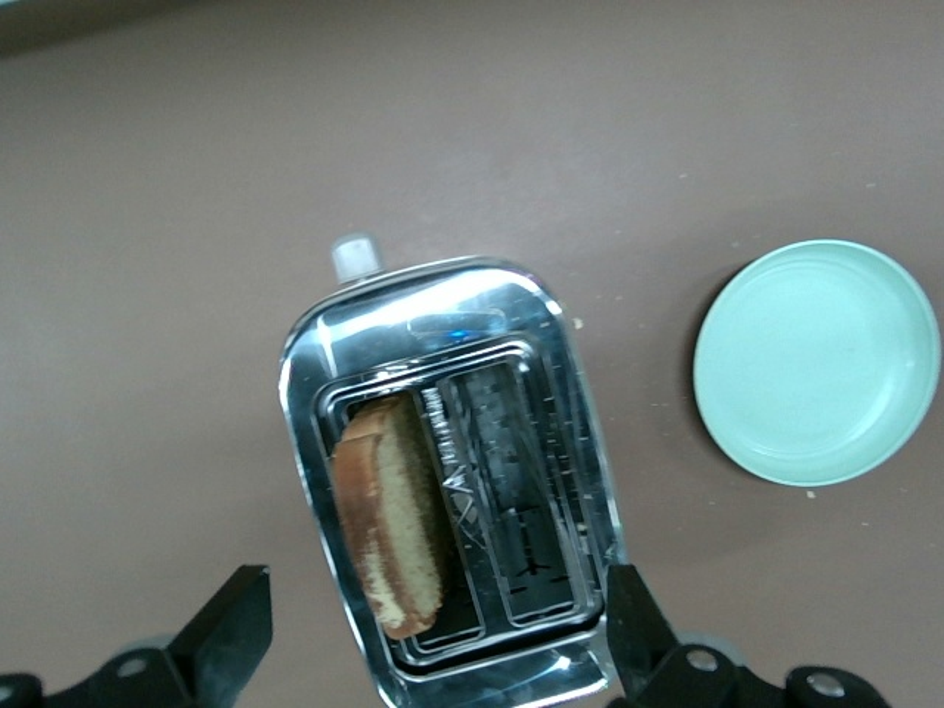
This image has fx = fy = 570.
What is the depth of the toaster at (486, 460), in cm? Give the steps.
Physical size ≈ 15.2 cm
Edges: (309, 504), (598, 434)
Size in pixels = √((598 − 309)² + (504 − 434)²) = 297 px
Distance = focal length × physical size ÷ size in pixels = 570 × 15.2 ÷ 297 = 29.2 cm
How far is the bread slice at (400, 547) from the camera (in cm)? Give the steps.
Physical size ≈ 10.8 cm
Edges: (363, 408), (423, 630)
Size in pixels = √((423 − 363)² + (630 − 408)²) = 230 px
Distance = focal length × physical size ÷ size in pixels = 570 × 10.8 ÷ 230 = 26.8 cm
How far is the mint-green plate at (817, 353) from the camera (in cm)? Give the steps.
Physical size ≈ 19.9 cm
Edges: (726, 453), (906, 273)
Size in pixels = √((906 − 726)² + (453 − 273)²) = 255 px
Distance = focal length × physical size ÷ size in pixels = 570 × 19.9 ÷ 255 = 44.5 cm
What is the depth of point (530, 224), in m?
0.457
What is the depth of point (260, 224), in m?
0.449
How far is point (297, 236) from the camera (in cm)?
45.1
